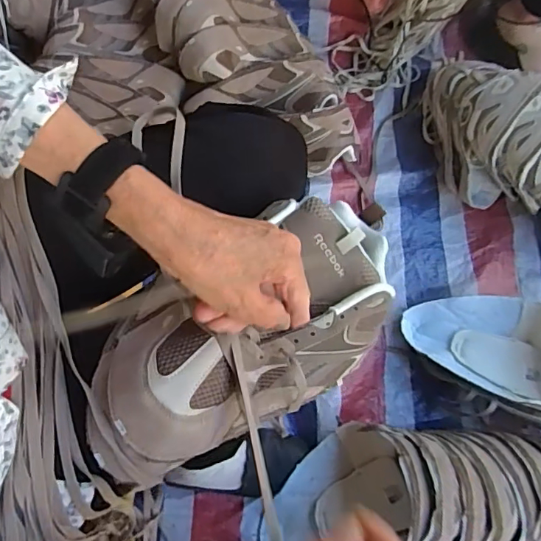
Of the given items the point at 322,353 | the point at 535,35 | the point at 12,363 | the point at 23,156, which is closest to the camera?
the point at 23,156

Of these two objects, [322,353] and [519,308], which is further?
[519,308]

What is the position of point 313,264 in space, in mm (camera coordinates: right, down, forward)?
(30, -7, 377)

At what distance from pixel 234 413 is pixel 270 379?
0.127 ft

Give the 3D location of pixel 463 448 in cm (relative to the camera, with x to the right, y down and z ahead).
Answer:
(25.6, 23.9, 73.1)

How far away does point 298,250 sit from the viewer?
325mm

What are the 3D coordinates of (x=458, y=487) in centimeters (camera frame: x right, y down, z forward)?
(22.7, 26.7, 66.9)

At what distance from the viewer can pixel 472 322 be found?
0.87 metres

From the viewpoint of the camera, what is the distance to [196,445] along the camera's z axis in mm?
343

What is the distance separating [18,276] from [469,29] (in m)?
1.09

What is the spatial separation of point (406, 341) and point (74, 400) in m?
0.62

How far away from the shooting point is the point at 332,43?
1.01 m

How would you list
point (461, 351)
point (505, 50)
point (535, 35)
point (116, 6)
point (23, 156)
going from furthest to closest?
point (505, 50)
point (535, 35)
point (461, 351)
point (116, 6)
point (23, 156)

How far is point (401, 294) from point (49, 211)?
0.70m

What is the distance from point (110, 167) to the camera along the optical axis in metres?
0.27

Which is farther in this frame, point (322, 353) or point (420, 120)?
point (420, 120)

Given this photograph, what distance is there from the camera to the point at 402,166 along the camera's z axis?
942 millimetres

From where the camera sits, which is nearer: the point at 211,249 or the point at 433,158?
the point at 211,249

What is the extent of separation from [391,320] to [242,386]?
21.50 inches

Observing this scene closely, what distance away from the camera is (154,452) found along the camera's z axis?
12.87 inches

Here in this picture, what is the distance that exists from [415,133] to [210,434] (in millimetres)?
810

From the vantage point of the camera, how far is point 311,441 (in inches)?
30.79

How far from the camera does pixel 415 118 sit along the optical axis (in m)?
0.99
